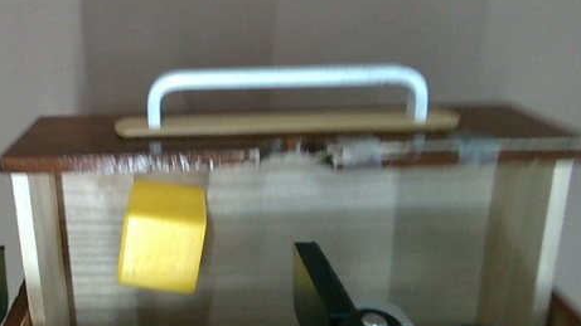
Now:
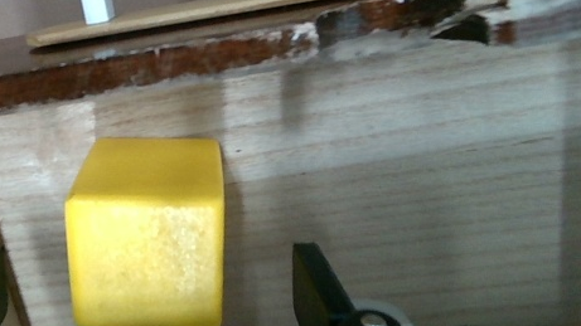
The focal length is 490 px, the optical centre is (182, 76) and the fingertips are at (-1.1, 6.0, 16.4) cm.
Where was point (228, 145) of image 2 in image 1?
[209, 193]
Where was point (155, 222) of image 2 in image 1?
[170, 231]
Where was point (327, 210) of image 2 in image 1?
[260, 236]
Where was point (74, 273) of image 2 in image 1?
[123, 254]
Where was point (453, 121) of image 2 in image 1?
[335, 195]
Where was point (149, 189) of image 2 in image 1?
[168, 213]
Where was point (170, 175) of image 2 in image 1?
[180, 207]
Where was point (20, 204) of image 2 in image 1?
[81, 212]
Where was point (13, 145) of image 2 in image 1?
[83, 177]
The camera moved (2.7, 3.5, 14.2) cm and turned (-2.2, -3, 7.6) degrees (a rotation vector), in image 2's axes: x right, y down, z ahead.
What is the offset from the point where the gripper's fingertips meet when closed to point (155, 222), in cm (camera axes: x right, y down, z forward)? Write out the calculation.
Same point in image 1: (170, 231)
Lens distortion: small
Corrected for the turn = (170, 231) rotated by (2.2, 3, -7.6) degrees = (215, 209)
Shift in x = 215 - 155 = 60 px
Pixels from centre = 215 - 182 = 33 px
Depth = (focal length * move right - pixels from centre * move ahead) / shift = (490 * 2.7 - 33 * 14.2) / 60 = (1323 - 468.6) / 60 = 854.4 / 60 = 14.2 cm
Right of the camera = (x - centre x) * depth / focal length = (155 - 182) * 14.2 / 490 = -0.8 cm
Down from the camera = (y - centre y) * depth / focal length = (222 - 76) * 14.2 / 490 = 4.2 cm
Offset = (right, down, depth) - fingertips = (-0.8, 4.2, 14.2) - (-1.1, 6.0, 16.4) = (0.3, -1.8, -2.2) cm
Between the fingers? no
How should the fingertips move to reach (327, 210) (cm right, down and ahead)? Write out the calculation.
Same point in image 1: (260, 236)
Lens distortion: small
Corrected for the turn = (260, 236) rotated by (2.2, 3, -7.6) degrees = (305, 204)
Shift in x = 305 - 327 = -22 px
Pixels from centre = 305 - 182 = 123 px
Depth = (focal length * move right - pixels from centre * move ahead) / shift = (490 * 2.7 - 123 * 14.2) / (-22) = (1323 - 1746.6) / (-22) = -423.6 / (-22) = 19.3 cm
Right of the camera = (x - centre x) * depth / focal length = (327 - 182) * 19.3 / 490 = 5.7 cm
Down from the camera = (y - centre y) * depth / focal length = (210 - 76) * 19.3 / 490 = 5.3 cm
Offset = (right, down, depth) - fingertips = (5.7, 5.3, 19.3) - (-1.1, 6.0, 16.4) = (6.8, -0.7, 2.9) cm
Between the fingers? no
